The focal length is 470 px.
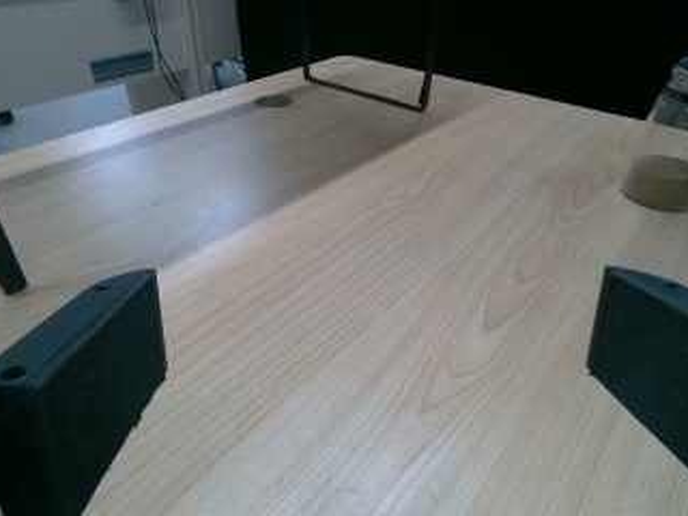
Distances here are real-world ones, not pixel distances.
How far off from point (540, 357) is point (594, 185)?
11.98 inches

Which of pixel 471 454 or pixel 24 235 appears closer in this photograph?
pixel 471 454

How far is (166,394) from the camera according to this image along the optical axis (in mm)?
286

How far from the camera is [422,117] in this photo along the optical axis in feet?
2.317

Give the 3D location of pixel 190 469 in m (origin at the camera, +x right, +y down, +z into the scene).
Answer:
(-0.083, 0.114, 0.247)

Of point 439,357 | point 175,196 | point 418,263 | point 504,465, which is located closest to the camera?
point 504,465

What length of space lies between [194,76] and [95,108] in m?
0.804

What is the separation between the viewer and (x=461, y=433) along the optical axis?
274mm

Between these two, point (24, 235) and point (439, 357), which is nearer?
point (439, 357)

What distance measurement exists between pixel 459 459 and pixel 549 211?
319 millimetres

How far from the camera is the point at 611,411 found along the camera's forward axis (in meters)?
0.292

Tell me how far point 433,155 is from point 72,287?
43.1cm

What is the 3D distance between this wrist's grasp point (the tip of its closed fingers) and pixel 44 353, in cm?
6.9

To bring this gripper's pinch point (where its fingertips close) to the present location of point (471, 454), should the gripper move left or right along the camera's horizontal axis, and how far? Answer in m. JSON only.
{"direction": "right", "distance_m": 0.066}

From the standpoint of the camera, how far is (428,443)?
26.7cm

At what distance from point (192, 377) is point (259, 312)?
7.2 cm

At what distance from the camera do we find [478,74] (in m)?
1.090

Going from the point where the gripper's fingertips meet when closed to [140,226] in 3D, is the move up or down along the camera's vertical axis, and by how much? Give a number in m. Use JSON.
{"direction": "up", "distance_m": 0.037}

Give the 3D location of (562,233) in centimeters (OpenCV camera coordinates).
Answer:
(21.0, -2.4, 45.8)

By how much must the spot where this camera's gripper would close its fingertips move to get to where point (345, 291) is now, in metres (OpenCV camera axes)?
(-0.005, 0.019, 0.260)

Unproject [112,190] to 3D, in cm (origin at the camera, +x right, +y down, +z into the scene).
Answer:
(-24.9, -7.3, 49.3)

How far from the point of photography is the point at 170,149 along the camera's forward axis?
1.917 ft

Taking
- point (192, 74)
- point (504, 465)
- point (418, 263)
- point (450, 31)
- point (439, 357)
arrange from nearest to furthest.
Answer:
point (504, 465) → point (439, 357) → point (418, 263) → point (450, 31) → point (192, 74)

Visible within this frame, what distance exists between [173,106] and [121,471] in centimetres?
59.9

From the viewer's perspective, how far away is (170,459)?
0.252 meters

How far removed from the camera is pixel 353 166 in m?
0.560
